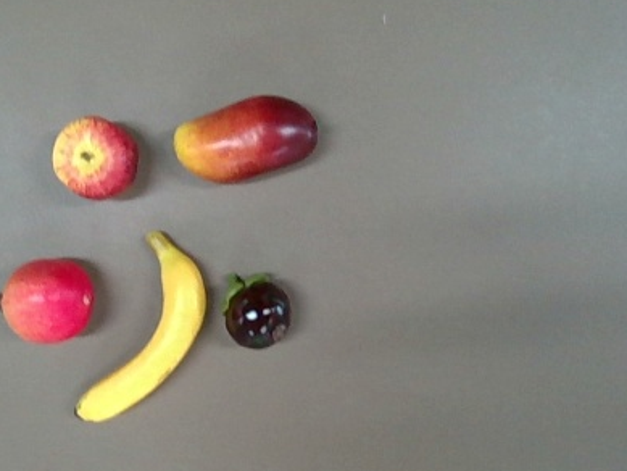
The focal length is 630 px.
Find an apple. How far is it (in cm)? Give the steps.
Pixel: (94, 150)
Opposite edges: (53, 158), (137, 158)
Apparent span = 137 - 53 = 84 px
Real span ~ 6.8 cm
Depth = focal length * real span / apparent span = 630 * 6.8 / 84 = 51.0 cm
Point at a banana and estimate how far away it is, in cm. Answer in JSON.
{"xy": [134, 381], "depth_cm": 57.1}
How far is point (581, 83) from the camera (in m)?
0.539
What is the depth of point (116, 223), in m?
0.585
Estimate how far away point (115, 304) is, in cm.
59.8
